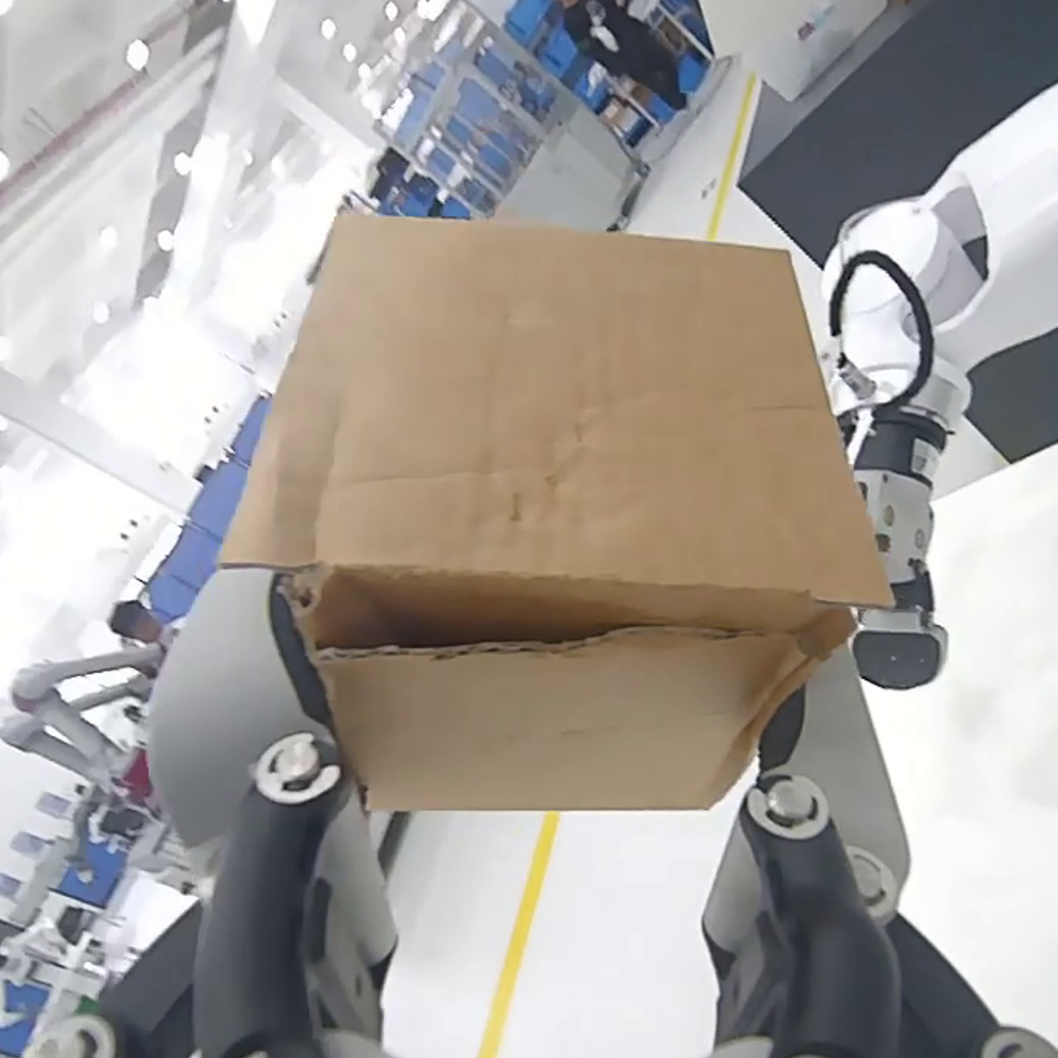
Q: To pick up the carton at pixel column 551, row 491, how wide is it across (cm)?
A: around 8.4 centimeters
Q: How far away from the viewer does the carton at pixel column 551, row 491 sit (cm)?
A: around 9.9 centimeters
